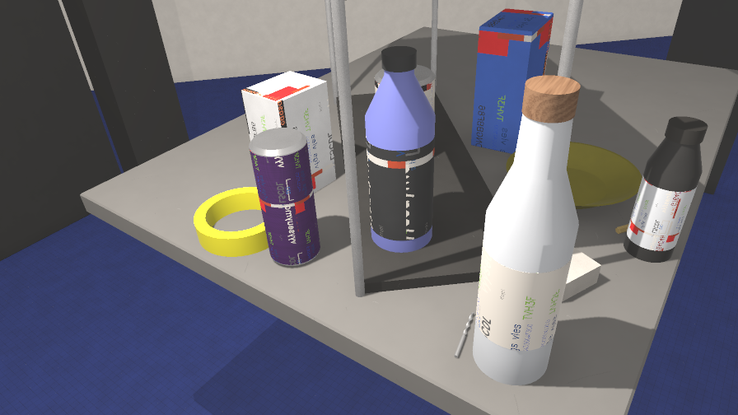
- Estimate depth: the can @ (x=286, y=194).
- 0.478 meters.
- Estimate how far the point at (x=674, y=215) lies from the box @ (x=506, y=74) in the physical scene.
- I'd say 0.268 meters.
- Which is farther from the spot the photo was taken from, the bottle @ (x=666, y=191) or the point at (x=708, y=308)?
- It would be the point at (x=708, y=308).
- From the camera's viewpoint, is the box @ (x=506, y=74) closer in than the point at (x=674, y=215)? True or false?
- False
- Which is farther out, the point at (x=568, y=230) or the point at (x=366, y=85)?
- The farther one is the point at (x=366, y=85).
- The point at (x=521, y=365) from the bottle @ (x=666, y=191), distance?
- Roughly 0.218 meters.
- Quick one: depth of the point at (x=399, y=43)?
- Approximately 1.139 meters.
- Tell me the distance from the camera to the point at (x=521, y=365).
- It's about 0.387 meters away.
